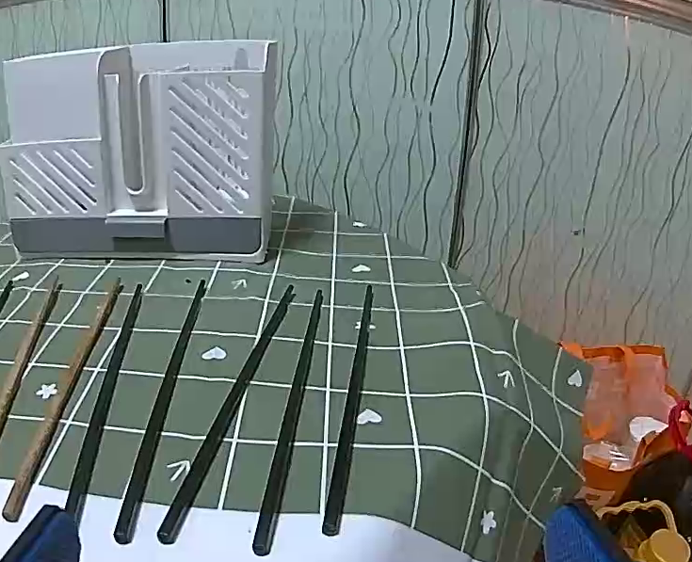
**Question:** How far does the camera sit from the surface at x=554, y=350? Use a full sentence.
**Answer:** In this image, the depth of the surface at x=554, y=350 is roughly 44.0 cm.

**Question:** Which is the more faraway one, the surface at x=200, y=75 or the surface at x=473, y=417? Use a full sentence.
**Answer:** Comparing the surface at x=473, y=417 and the surface at x=200, y=75, the more distant object is the surface at x=200, y=75.

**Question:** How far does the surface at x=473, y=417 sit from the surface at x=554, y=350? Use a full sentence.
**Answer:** As the crow flies, the surface at x=554, y=350 to the surface at x=473, y=417 is 14.6 cm.

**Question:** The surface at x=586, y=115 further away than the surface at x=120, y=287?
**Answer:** yes

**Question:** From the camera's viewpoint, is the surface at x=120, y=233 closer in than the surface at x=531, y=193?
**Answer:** yes

